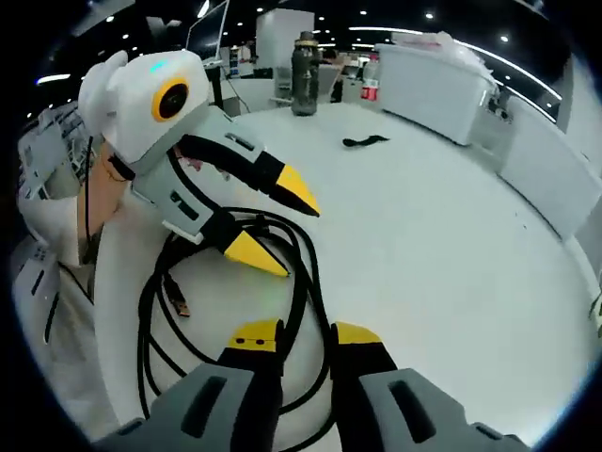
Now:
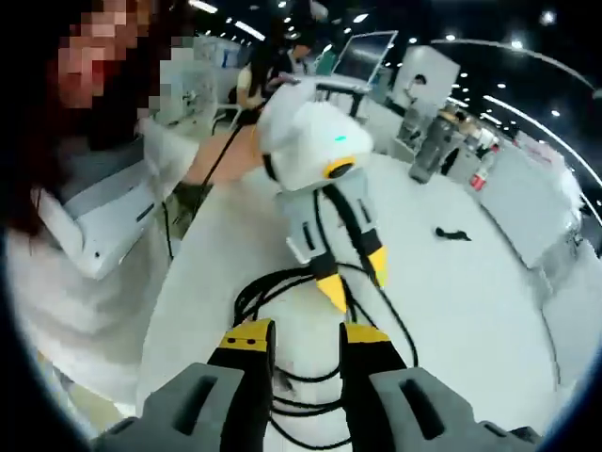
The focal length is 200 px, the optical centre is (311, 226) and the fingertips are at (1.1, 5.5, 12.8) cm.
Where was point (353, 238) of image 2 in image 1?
[247, 180]
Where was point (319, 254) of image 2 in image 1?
[207, 220]
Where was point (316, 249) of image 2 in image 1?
[200, 215]
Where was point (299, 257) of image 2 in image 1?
[186, 235]
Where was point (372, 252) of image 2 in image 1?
[277, 177]
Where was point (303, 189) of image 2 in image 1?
[149, 154]
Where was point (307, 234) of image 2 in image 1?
[182, 205]
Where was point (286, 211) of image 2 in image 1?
[148, 193]
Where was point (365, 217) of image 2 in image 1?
[244, 146]
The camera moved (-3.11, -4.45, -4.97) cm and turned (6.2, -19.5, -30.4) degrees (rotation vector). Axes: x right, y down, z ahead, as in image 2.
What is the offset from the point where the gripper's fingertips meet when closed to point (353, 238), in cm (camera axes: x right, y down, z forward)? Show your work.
In image 1: (247, 180)
Lens distortion: too large to triangulate
Depth ≈ 20.6 cm
Right of the camera = (x - centre x) * depth / focal length = (353 - 311) * 20.6 / 200 = 4.3 cm
Down from the camera = (y - centre y) * depth / focal length = (238 - 226) * 20.6 / 200 = 1.2 cm
From the fingertips = (right, down, depth) - fingertips = (4.3, 1.2, 20.6) - (1.1, 5.5, 12.8) = (3.2, -4.3, 7.8) cm
Between the fingers? no
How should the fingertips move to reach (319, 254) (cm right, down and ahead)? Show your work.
In image 1: (207, 220)
Lens distortion: too large to triangulate
Depth ≈ 18.6 cm
Right of the camera = (x - centre x) * depth / focal length = (319 - 311) * 18.6 / 200 = 0.7 cm
Down from the camera = (y - centre y) * depth / focal length = (254 - 226) * 18.6 / 200 = 2.6 cm
From the fingertips = (right, down, depth) - fingertips = (0.7, 2.6, 18.6) - (1.1, 5.5, 12.8) = (-0.4, -2.9, 5.8) cm
Between the fingers? no
